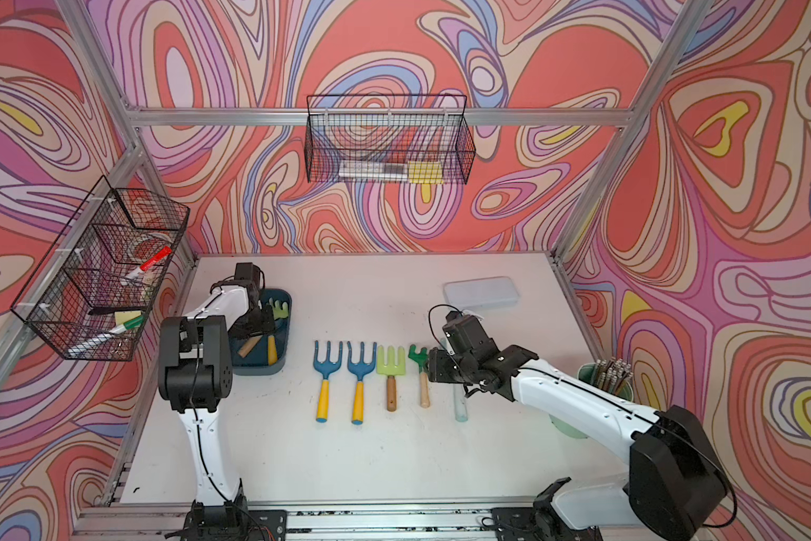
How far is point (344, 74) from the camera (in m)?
0.868
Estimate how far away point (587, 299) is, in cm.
113.4
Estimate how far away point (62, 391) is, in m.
0.737
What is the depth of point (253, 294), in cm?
81.1
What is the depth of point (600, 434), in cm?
48.8
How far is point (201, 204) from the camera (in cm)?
112.0
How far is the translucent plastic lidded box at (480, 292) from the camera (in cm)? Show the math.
Endpoints: (443, 297), (517, 288)
Actual size: about 22.0 cm
Size in the image = sqrt((517 - 443)^2 + (297 - 288)^2) = 75 px
Focal length: about 390 px
Distance from the camera = focal length * actual size / size in the image = 390 * 22.0 / 75 = 114.4 cm
